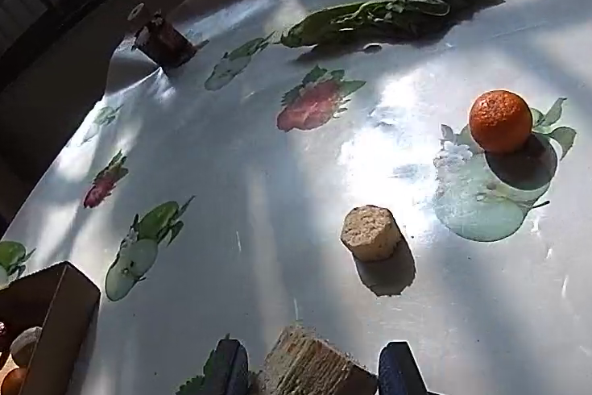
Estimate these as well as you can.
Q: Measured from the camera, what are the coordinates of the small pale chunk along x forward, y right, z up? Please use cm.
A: (22.5, 3.0, -0.4)
